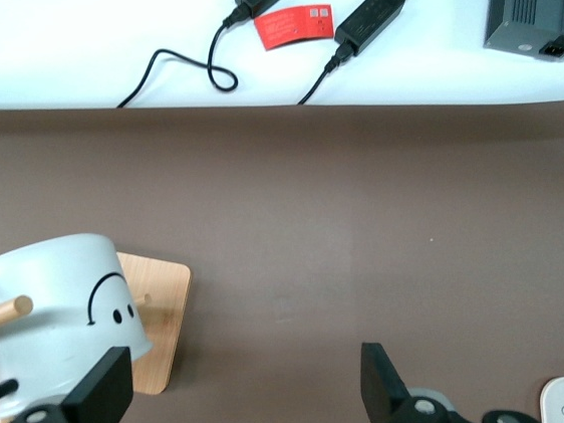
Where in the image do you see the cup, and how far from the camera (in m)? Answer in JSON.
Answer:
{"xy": [55, 312], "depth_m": 0.220}

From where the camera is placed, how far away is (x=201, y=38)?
0.59 m

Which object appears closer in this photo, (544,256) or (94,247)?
(94,247)

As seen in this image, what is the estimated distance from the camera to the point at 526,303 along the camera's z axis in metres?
0.51

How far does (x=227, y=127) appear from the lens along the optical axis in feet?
1.82

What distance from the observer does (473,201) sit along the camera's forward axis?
1.762ft

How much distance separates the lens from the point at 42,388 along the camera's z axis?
0.694 feet

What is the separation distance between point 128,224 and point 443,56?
522 mm

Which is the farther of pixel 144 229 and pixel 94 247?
pixel 144 229

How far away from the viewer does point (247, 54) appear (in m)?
0.59

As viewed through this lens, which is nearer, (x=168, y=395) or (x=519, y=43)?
(x=168, y=395)

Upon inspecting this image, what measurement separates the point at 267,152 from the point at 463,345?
0.36 metres

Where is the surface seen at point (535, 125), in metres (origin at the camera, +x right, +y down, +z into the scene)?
(0.363, -0.124, 0.559)

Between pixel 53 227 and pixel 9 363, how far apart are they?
0.35 m

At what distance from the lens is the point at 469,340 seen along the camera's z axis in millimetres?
499

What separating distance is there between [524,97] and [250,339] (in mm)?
524

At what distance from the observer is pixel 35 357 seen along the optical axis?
21.4 cm

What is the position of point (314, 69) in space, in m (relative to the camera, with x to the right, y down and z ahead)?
(0.049, -0.213, 0.582)
